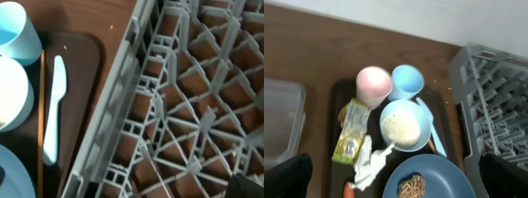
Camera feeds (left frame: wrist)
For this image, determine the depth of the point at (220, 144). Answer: In camera coordinates, the point at (220, 144) has a depth of 35.6 cm.
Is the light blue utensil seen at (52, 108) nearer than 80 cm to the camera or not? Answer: Yes
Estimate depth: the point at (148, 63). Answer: The camera sees the point at (148, 63) at a depth of 40.5 cm.
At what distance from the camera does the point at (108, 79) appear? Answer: From the viewpoint of this photo, the point at (108, 79) is 30.5 cm away.
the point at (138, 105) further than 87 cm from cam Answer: No
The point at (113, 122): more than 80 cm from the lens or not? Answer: No
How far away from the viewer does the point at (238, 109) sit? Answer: The depth of the point at (238, 109) is 36.0 cm.
